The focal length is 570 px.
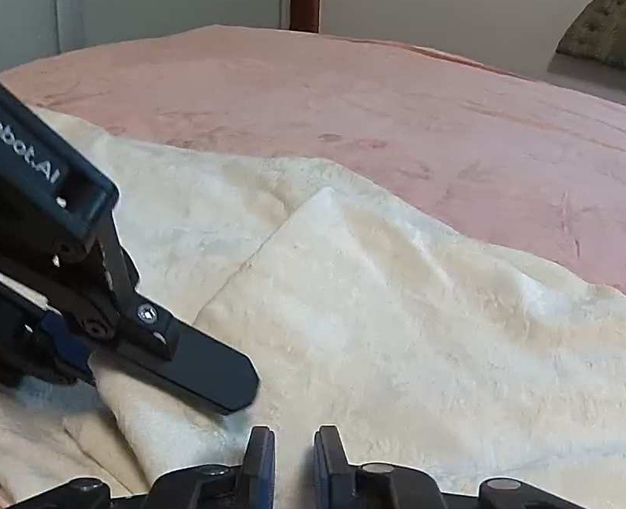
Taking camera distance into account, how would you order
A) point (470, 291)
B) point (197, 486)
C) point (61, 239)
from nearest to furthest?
point (197, 486), point (61, 239), point (470, 291)

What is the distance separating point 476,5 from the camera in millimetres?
1526

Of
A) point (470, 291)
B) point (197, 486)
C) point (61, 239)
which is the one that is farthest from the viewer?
point (470, 291)

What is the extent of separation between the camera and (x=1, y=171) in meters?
0.112

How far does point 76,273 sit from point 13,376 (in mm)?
53

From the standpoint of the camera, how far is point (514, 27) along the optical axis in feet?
4.884

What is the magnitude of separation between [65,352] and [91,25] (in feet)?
3.842

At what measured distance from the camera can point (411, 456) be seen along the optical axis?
14.5 centimetres

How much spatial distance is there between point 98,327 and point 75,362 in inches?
0.75

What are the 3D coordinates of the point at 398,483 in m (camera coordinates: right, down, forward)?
(0.015, 0.039, 0.093)

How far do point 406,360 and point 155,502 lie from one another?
115 millimetres

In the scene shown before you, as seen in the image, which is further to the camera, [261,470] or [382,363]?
[382,363]

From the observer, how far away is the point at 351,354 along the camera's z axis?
0.584 feet

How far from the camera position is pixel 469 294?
21.1 cm

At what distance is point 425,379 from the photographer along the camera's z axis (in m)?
0.177

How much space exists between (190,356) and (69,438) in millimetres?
46

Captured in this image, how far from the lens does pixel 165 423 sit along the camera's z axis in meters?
0.147

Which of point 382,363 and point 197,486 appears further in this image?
point 382,363

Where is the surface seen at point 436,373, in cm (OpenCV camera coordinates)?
(4.0, 3.8, 18.1)

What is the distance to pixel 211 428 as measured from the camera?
15.3 cm

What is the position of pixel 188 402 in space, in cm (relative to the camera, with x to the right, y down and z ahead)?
(-3.5, 4.1, 15.7)

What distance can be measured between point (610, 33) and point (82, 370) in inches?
61.27
